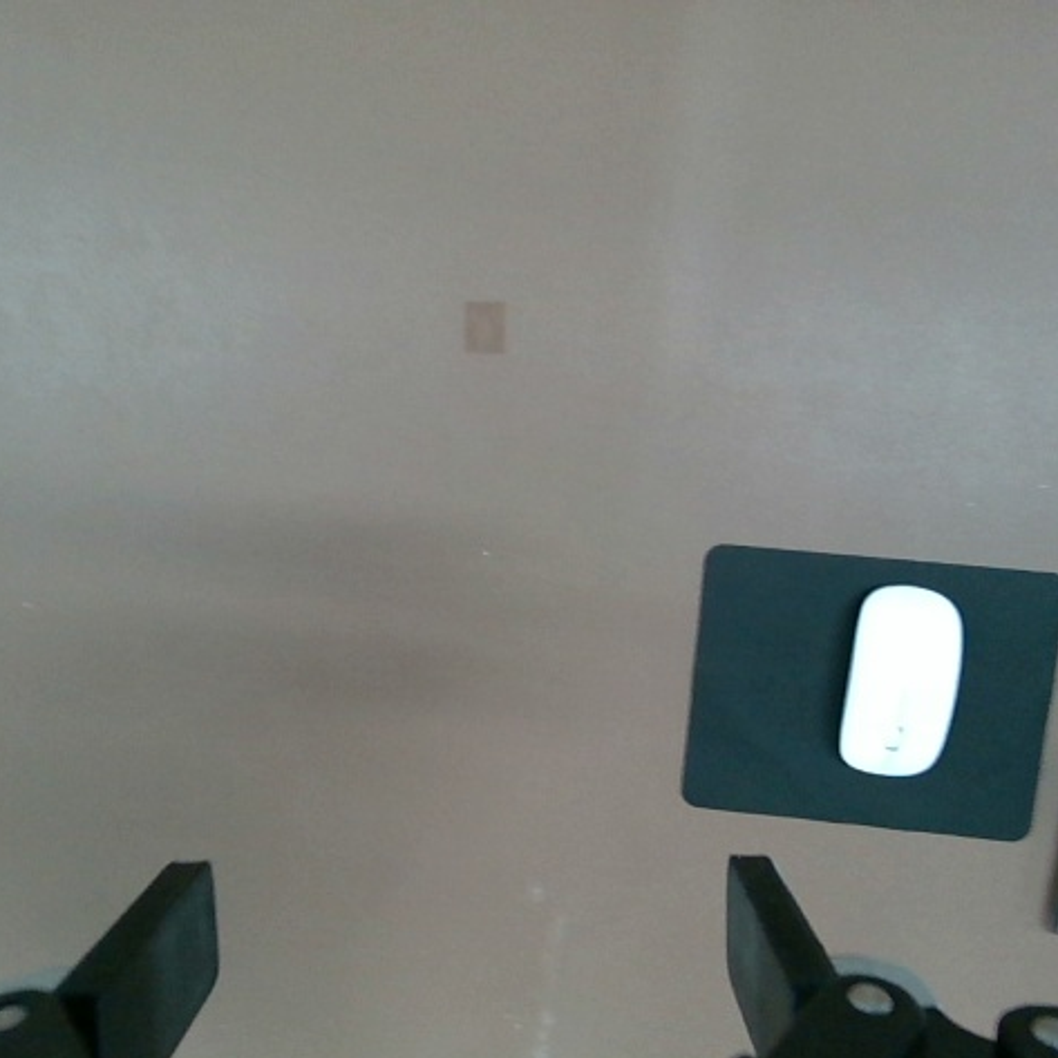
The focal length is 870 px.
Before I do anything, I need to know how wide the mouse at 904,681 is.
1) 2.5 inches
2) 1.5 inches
1

